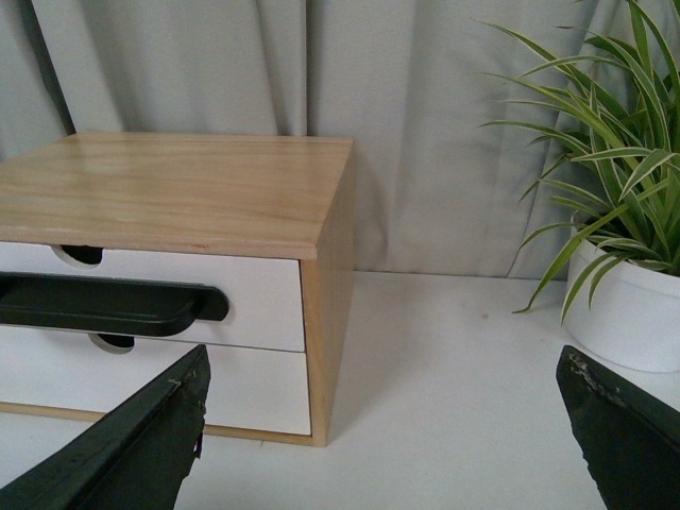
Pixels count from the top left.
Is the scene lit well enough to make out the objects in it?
Yes, the light is soft and fairly even, so the objects are easy to make out.

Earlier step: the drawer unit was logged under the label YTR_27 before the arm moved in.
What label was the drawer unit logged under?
It was logged under the label YTR_27.

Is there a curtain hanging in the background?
Yes, a pale grey curtain hangs across the background.

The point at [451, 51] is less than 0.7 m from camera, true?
yes

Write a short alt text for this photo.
A wooden unit with white drawers and a potted green plant on a white surface, with dark gripper fingers in the foreground.

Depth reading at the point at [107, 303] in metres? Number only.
0.285

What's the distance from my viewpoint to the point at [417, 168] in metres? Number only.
0.533

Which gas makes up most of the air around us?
Nitrogen

